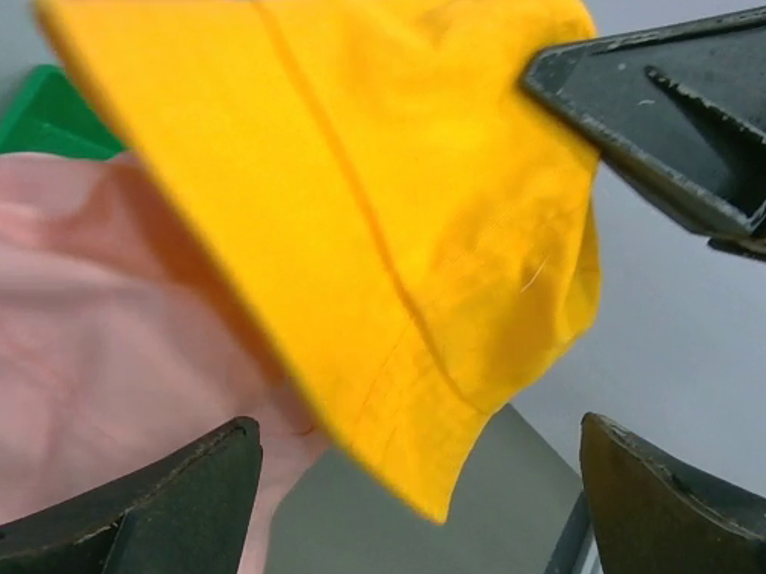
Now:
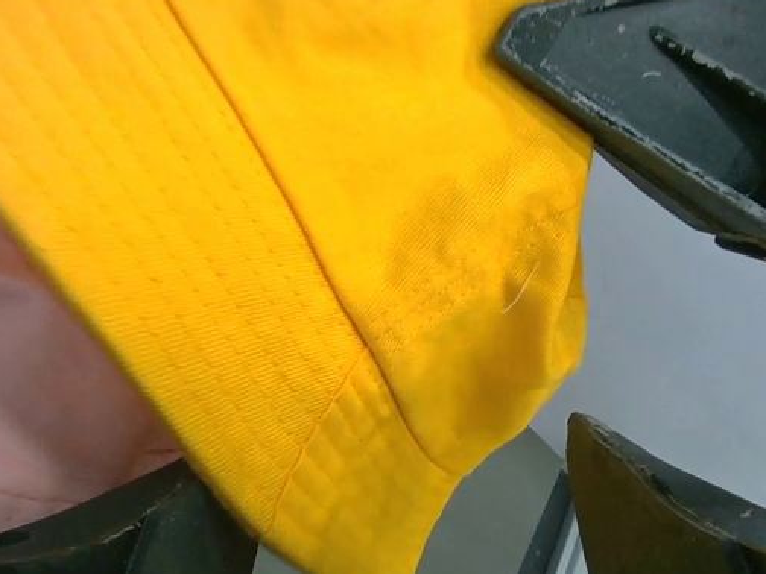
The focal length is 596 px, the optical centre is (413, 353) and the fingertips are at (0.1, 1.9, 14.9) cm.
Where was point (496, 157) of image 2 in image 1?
[518, 169]
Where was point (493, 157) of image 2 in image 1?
[516, 169]
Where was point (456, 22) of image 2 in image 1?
[494, 62]
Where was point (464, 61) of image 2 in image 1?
[498, 92]
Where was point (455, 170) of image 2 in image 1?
[485, 181]
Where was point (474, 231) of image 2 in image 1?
[498, 228]
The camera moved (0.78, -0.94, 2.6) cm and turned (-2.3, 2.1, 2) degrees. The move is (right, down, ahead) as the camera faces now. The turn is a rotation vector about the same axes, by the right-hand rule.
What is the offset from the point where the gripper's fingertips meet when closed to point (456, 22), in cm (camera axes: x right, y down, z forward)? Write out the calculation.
Same point in image 1: (494, 62)
Lens distortion: small
With the camera's turn undone = (494, 62) rotated by (2.3, -2.1, -2) degrees = (463, 31)
Parallax in y = 31 - 22 = 9 px, too small to triangulate
Depth by eye: about 12.9 cm
Right of the camera = (x - centre x) * depth / focal length = (456 - 413) * 12.9 / 596 = 0.9 cm
Down from the camera = (y - centre y) * depth / focal length = (22 - 353) * 12.9 / 596 = -7.2 cm
From the fingertips = (right, down, depth) - fingertips = (0.9, -7.2, 12.9) - (0.1, 1.9, 14.9) = (0.8, -9.1, -2.0) cm
Between the fingers? no
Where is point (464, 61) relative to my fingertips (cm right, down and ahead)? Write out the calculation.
Same point in image 1: (498, 92)
Lens distortion: small
With the camera's turn undone = (498, 92) rotated by (2.3, -2.1, -2) degrees = (468, 62)
Parallax in x = 468 - 464 = 4 px, too small to triangulate
Depth by eye: about 13.2 cm
Right of the camera = (x - centre x) * depth / focal length = (464 - 413) * 13.2 / 596 = 1.1 cm
Down from the camera = (y - centre y) * depth / focal length = (61 - 353) * 13.2 / 596 = -6.5 cm
From the fingertips = (right, down, depth) - fingertips = (1.1, -6.5, 13.2) - (0.1, 1.9, 14.9) = (1.0, -8.4, -1.7) cm
Between the fingers? no
